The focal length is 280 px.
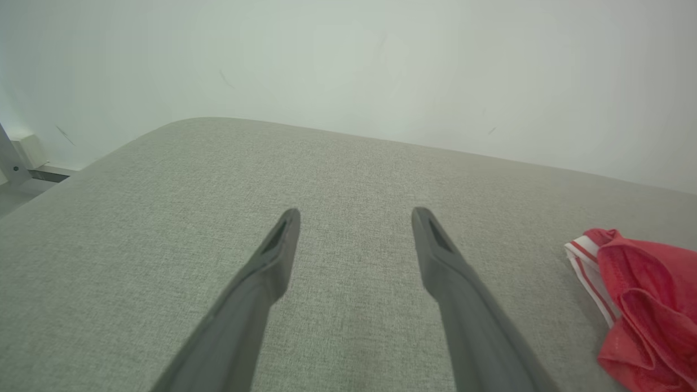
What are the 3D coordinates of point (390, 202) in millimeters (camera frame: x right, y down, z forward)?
(42, 6, 276)

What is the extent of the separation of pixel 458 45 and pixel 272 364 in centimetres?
58.8

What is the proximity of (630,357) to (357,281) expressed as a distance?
179 millimetres

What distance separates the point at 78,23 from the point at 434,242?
811 millimetres

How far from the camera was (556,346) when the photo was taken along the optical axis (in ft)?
0.563

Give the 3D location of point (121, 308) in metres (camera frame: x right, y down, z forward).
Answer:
(-0.146, 0.072, 0.168)

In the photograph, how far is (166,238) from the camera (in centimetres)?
21.6

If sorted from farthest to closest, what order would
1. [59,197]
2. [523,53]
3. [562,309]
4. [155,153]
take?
[523,53] > [155,153] > [59,197] > [562,309]

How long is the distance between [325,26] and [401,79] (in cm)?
17.5

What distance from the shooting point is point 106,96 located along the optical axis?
60.7cm

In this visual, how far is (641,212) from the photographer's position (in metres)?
0.324

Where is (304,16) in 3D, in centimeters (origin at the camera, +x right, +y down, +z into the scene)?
(-8.2, -33.4, 51.5)

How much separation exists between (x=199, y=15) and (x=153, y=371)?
0.606m

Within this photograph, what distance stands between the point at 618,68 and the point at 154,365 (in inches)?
31.99

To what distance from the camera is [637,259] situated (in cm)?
17.8

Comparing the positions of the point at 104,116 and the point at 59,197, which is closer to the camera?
the point at 59,197

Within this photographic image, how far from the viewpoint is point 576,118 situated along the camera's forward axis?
1.856 feet

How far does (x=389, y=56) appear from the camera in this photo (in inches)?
21.24

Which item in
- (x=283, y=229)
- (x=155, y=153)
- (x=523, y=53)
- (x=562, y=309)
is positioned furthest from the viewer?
(x=523, y=53)

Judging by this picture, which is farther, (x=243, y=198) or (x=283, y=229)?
(x=243, y=198)

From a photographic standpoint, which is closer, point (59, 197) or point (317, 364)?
point (317, 364)

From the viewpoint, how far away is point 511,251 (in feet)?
0.778

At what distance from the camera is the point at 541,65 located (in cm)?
52.3
